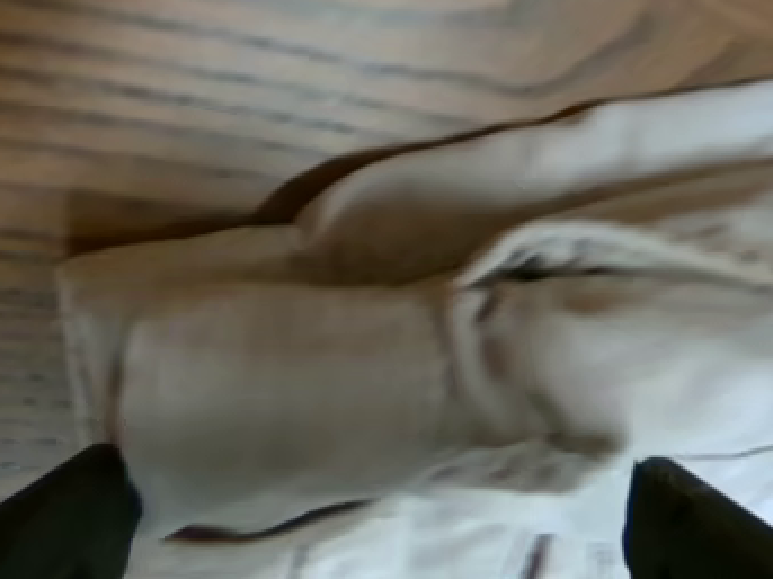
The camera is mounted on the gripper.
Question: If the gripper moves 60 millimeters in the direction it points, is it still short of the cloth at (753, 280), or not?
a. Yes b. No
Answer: a

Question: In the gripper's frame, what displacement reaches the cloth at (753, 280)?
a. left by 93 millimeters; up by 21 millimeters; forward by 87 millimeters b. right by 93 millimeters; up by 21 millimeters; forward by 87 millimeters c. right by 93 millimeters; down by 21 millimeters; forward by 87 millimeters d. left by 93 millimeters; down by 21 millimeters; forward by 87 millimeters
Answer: c

